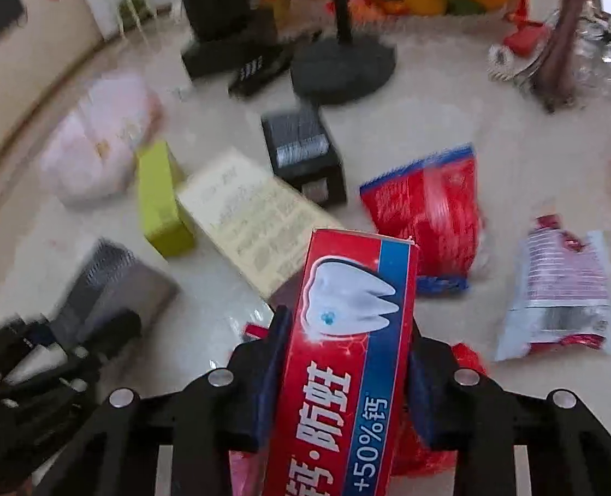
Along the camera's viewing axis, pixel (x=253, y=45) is 12.5 in out.
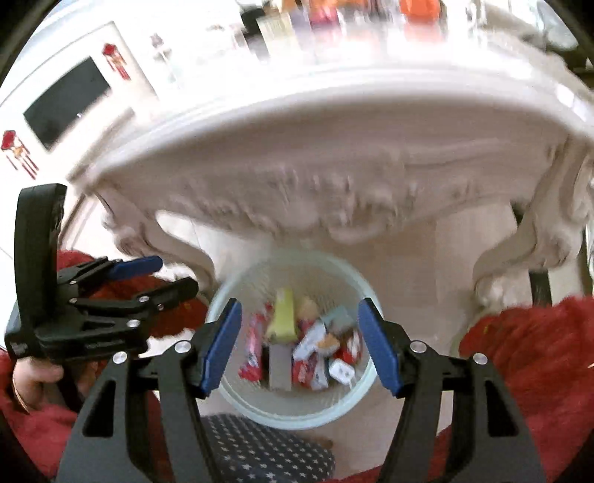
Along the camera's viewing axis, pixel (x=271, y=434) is 10.8 in out.
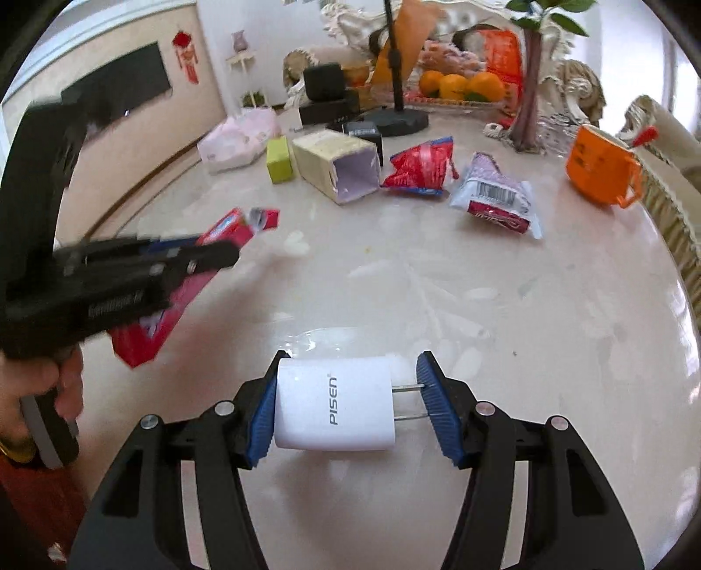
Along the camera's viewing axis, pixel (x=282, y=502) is 3.8 in out.
